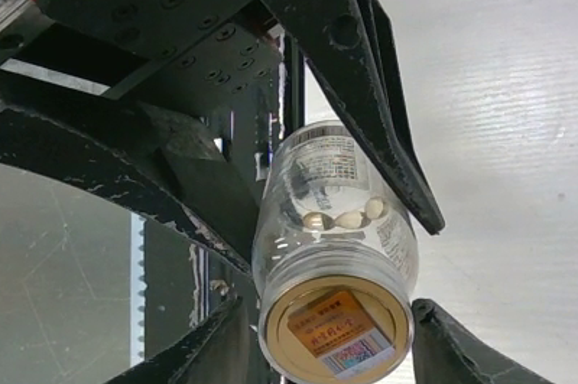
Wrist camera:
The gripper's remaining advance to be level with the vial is 0.9 cm.
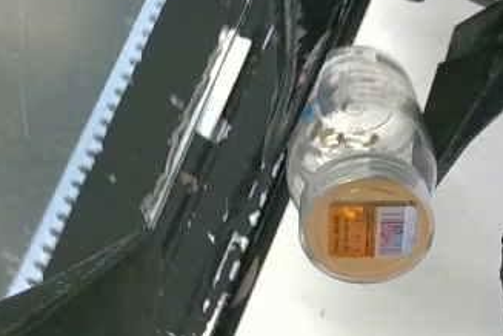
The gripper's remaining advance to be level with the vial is 3.4 cm.
